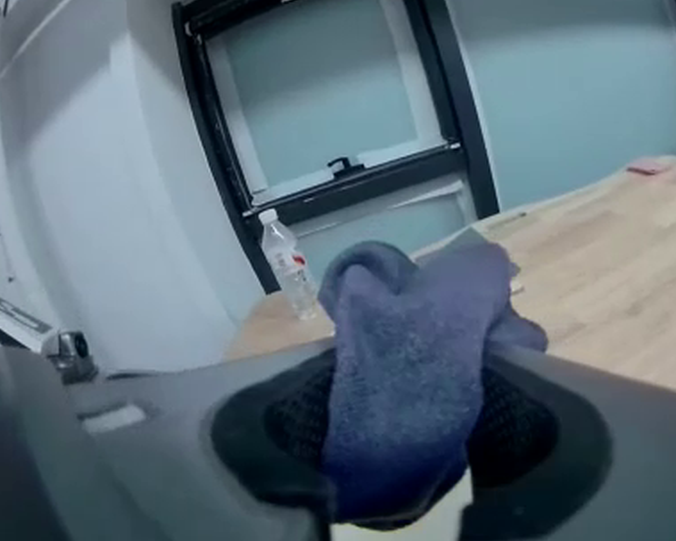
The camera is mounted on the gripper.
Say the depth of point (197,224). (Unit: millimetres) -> Depth: 827 mm.
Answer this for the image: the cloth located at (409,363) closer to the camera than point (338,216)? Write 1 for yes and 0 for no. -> 1
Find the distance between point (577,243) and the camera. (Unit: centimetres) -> The camera is 37.5 cm from point (577,243).
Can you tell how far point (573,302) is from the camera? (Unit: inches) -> The camera is 11.4 in from point (573,302).
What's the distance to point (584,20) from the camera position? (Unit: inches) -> I'd say 20.4 in.
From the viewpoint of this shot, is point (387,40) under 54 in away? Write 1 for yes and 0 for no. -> 1
